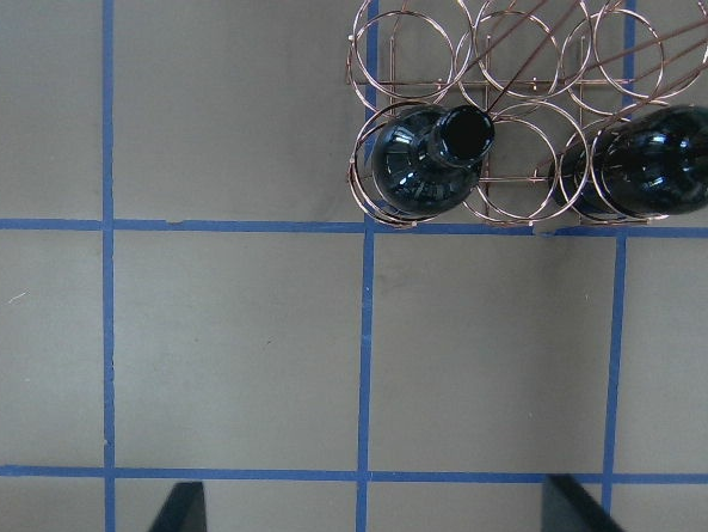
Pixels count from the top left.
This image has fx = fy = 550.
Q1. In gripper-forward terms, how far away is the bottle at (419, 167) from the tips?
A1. Along where the gripper points, the separation between its tips and the bottle at (419, 167) is 18.3 centimeters.

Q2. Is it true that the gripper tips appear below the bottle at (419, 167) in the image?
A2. Yes.

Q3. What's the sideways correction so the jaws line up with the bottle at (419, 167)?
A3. The off-center distance of the bottle at (419, 167) from the gripper centerline is 4.2 centimeters to the right.

